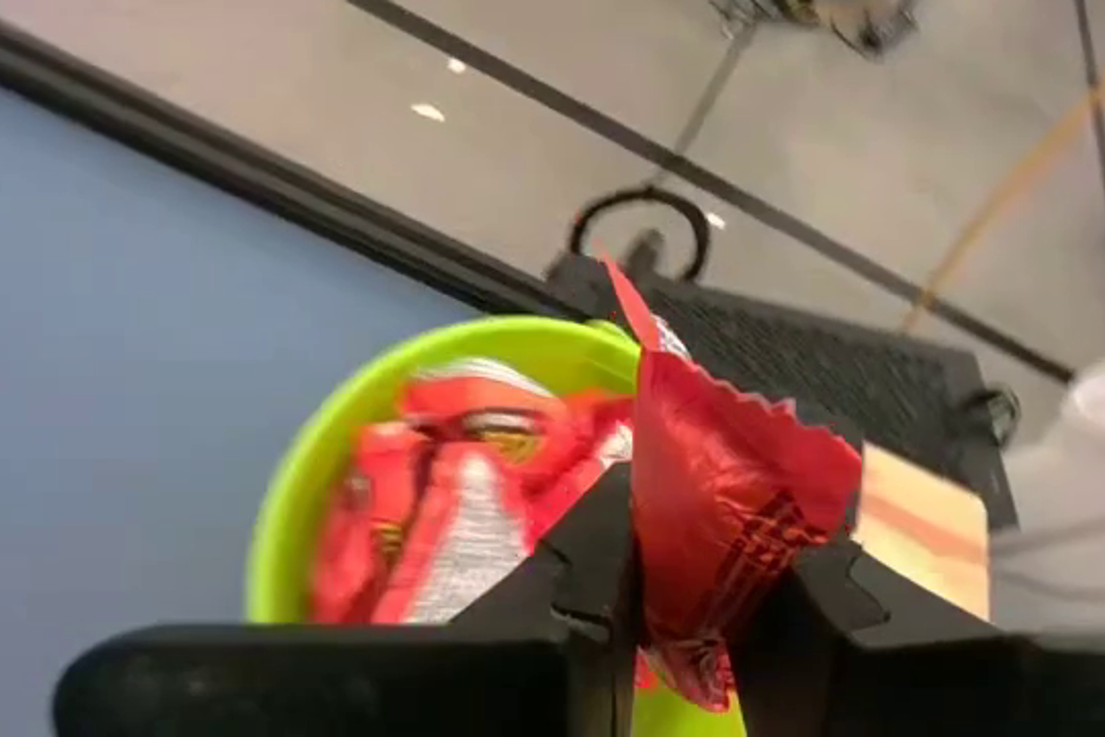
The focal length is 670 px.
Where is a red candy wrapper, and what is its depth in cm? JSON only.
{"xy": [729, 502], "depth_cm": 7.3}
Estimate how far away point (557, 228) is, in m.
1.447
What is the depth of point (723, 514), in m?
0.074
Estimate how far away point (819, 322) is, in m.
0.814
